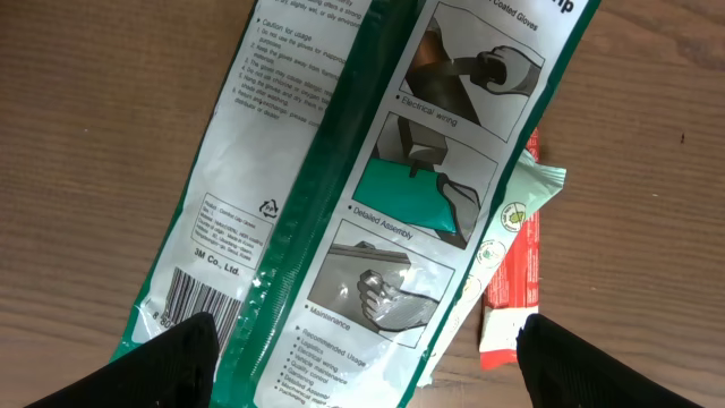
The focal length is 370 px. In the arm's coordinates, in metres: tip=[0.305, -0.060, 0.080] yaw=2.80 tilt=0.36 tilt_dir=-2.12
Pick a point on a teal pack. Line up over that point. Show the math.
Teal pack: pixel (318, 249)
Going straight down, the gripper lands at: (351, 271)
Offset right in the image ≈ -0.014 m
Offset up in the image ≈ 0.009 m
Image right, in the arm's axes = (cos(yaw), sin(yaw)) = (cos(2.80), sin(2.80)) = (-0.942, 0.335)
Image up, in the arm's axes = (-sin(yaw), cos(yaw)) = (-0.335, -0.942)
Move = offset right * image right + offset up * image up = -0.014 * (-0.942, 0.335) + 0.009 * (-0.335, -0.942) = (0.010, -0.013) m
Goal = tip + move = (0.305, -0.060) + (0.010, -0.013) = (0.315, -0.073) m
Length of the move = sqrt(0.010^2 + (-0.013)^2) = 0.016 m
Lined up before moving (within 0.02 m)? 0.016 < 0.02, so yes
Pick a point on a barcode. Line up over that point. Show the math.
Barcode: pixel (193, 298)
Going straight down, the gripper lands at: (351, 271)
Offset right in the image ≈ -0.071 m
Offset up in the image ≈ -0.017 m
Image right, in the arm's axes = (cos(yaw), sin(yaw)) = (cos(2.80), sin(2.80)) = (-0.942, 0.335)
Image up, in the arm's axes = (-sin(yaw), cos(yaw)) = (-0.335, -0.942)
Move = offset right * image right + offset up * image up = -0.071 * (-0.942, 0.335) + (-0.017) * (-0.335, -0.942) = (0.073, -0.008) m
Goal = tip + move = (0.305, -0.060) + (0.073, -0.008) = (0.378, -0.068) m
Length of the move = sqrt(0.073^2 + (-0.008)^2) = 0.073 m
Lined up before moving (within 0.02 m)? 0.073 >= 0.02, so no
